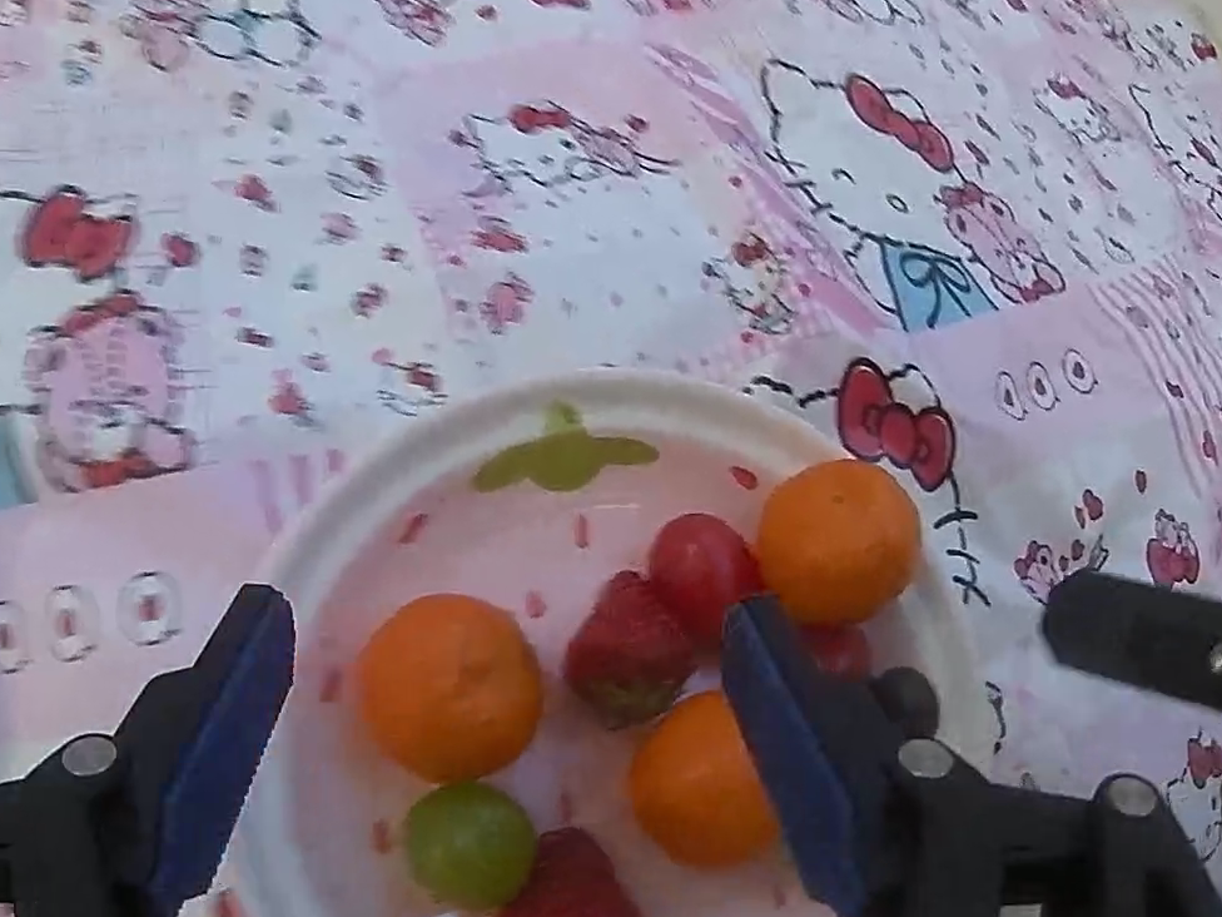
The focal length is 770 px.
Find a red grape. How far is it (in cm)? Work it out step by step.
Pixel: (699, 559)
Endpoints: (668, 609), (742, 535)
Apparent size = sqrt((742 - 668)^2 + (609 - 535)^2) = 105 px
Real size ≈ 2.7 cm
Distance = focal length * real size / apparent size = 770 * 2.7 / 105 = 19.8 cm
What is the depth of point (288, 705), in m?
0.164
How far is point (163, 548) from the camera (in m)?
0.175
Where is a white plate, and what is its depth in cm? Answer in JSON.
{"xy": [313, 551], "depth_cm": 17.5}
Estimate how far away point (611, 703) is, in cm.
17.2
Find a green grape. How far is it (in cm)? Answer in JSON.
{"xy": [468, 839], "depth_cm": 14.6}
